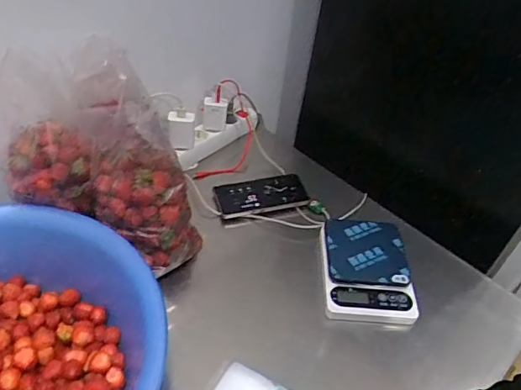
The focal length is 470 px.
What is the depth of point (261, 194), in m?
0.862
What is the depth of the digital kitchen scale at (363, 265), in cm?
76.0
